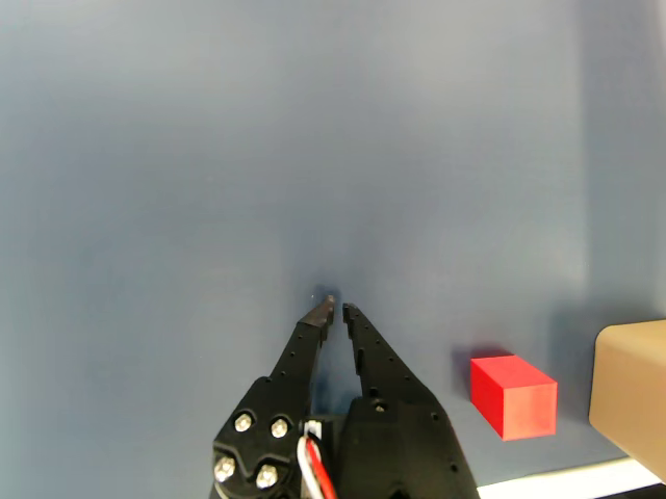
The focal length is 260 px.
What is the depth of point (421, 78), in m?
0.150
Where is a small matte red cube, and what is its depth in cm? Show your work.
Position in the image: (514, 395)
Edge pixels: (514, 356), (514, 439)
Apparent size = 439 - 356 = 83 px
Real size ~ 4.4 cm
Depth = focal length * real size / apparent size = 260 * 4.4 / 83 = 13.8 cm
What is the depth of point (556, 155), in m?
0.153
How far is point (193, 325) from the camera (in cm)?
15.5
